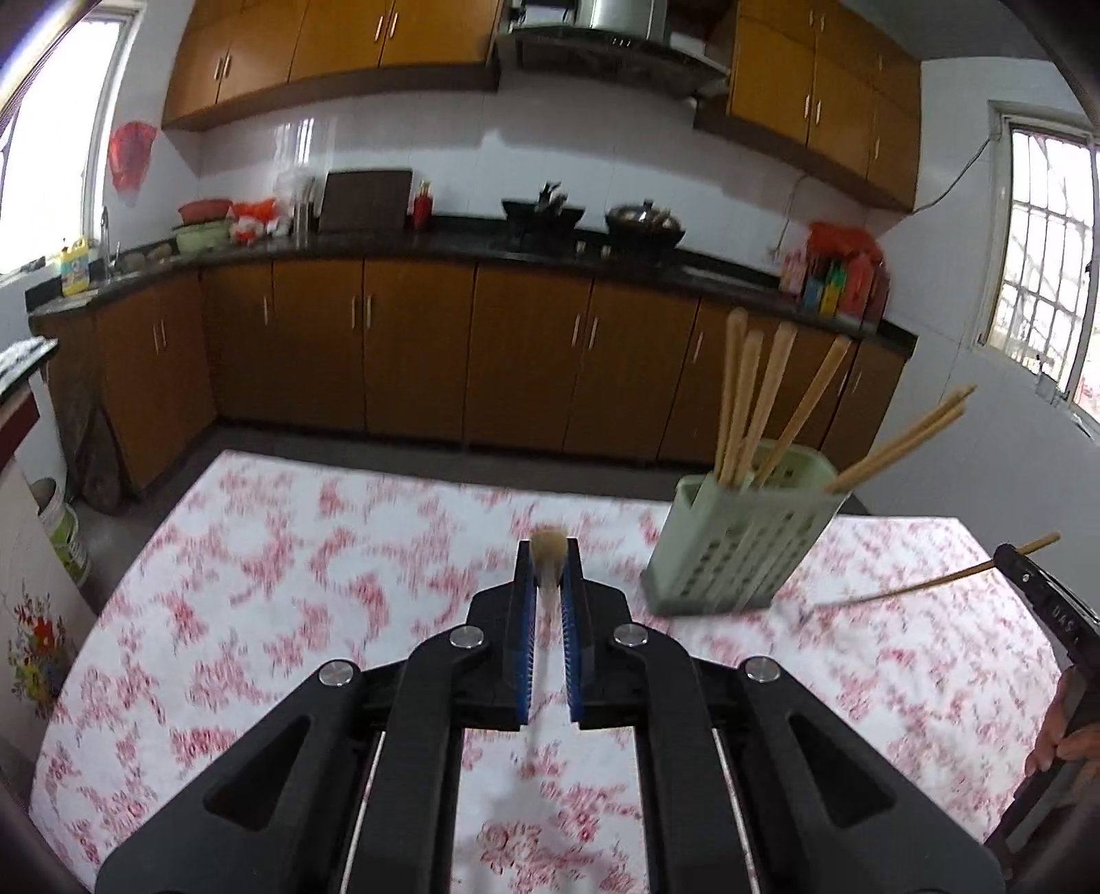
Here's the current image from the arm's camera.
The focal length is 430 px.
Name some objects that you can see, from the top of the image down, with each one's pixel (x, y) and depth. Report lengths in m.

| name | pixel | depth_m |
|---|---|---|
| dark cutting board | [369, 199] | 1.530 |
| red bottle | [423, 202] | 1.560 |
| metal pot lid | [647, 216] | 1.383 |
| red plastic bag | [253, 221] | 1.420 |
| red plastic bag | [825, 239] | 1.593 |
| green plastic utensil holder | [719, 549] | 0.291 |

